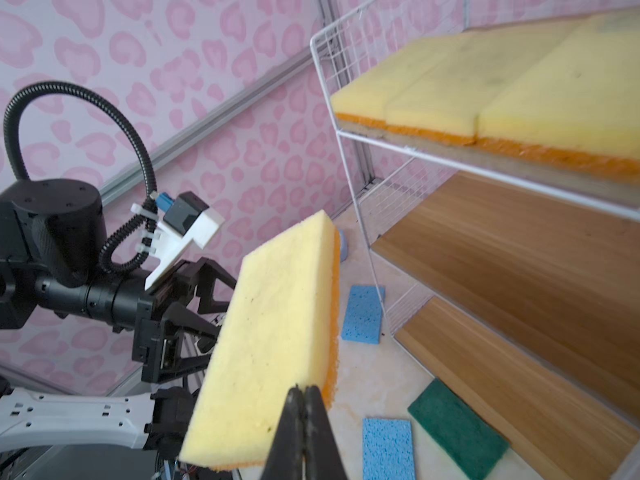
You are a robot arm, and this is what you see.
Width-wise, the green sponge at pixel [473, 444] comes in at 7 centimetres.
From the lens, the green sponge at pixel [473, 444] is about 38 centimetres away.
The blue sponge at pixel [389, 466] has a depth from the camera of 41 centimetres.
